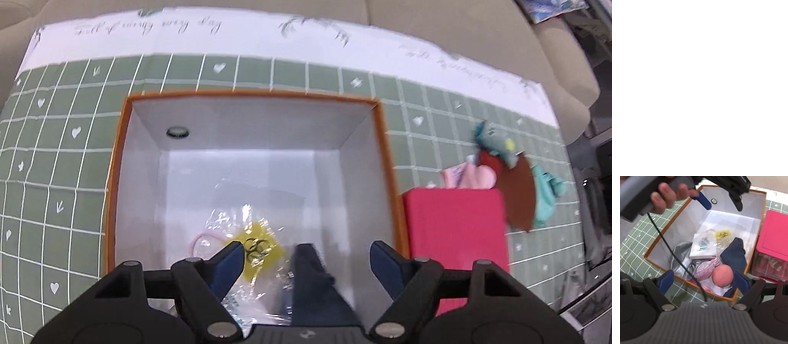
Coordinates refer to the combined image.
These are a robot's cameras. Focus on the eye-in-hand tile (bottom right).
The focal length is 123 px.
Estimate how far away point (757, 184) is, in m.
0.525
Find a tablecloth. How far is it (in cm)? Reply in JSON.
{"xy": [631, 238], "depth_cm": 49.8}
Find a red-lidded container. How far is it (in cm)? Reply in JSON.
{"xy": [786, 239], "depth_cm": 19.4}
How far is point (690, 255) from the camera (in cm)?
31.7
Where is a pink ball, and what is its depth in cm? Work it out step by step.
Pixel: (722, 276)
Endpoints: (717, 286), (728, 265)
Span in the image = sqrt((728 - 717)^2 + (286 - 265)^2) = 24 px
Actual span ≈ 5.4 cm
Depth = focal length * actual span / span in the image = 123 * 5.4 / 24 = 27.7 cm
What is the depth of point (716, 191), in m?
0.370
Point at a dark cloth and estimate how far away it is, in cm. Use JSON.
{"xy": [734, 255], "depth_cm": 30.5}
